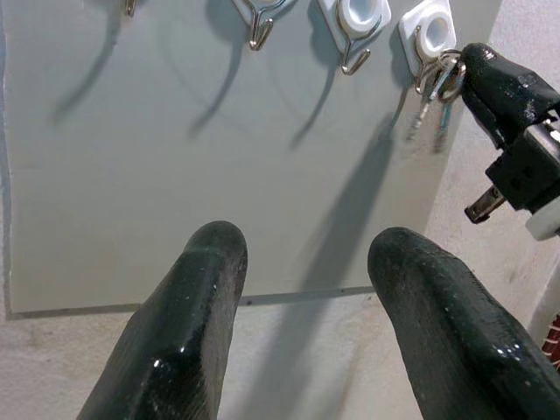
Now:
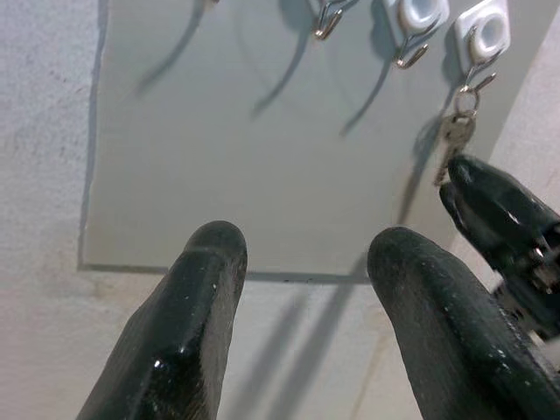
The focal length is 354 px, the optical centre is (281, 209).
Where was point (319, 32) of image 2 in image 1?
[253, 43]
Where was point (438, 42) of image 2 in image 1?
[384, 44]
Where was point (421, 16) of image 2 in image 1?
[361, 19]
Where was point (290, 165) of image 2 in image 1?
[237, 185]
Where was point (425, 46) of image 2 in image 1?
[368, 50]
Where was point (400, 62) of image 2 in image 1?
[345, 68]
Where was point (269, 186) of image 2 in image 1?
[217, 209]
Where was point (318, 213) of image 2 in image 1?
[274, 232]
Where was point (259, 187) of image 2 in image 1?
[206, 211]
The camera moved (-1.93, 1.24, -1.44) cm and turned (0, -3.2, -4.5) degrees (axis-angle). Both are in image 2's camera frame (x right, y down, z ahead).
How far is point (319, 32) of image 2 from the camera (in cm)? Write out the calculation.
In image 1: (253, 43)
Lens distortion: small
Corrected for the turn = (253, 43) rotated by (0, 3.2, 4.5) degrees = (286, 42)
Shift in x = 286 - 319 = -33 px
Pixels from centre = 286 - 281 = 5 px
Depth = (focal length · move right - pixels from centre · move ahead) / shift = (354 · (-1.93) - 5 · (-1.44)) / (-33) = (-683.22 - (-7.2)) / (-33) = -676.02 / (-33) = 20.5 cm
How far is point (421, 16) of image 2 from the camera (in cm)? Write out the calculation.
In image 1: (361, 19)
Lens distortion: small
Corrected for the turn = (361, 19) rotated by (0, 3.2, 4.5) degrees = (397, 24)
Shift in x = 397 - 421 = -24 px
Pixels from centre = 397 - 281 = 116 px
Depth = (focal length · move right - pixels from centre · move ahead) / shift = (354 · (-1.93) - 116 · (-1.44)) / (-24) = (-683.22 - (-167.04)) / (-24) = -516.18 / (-24) = 21.5 cm
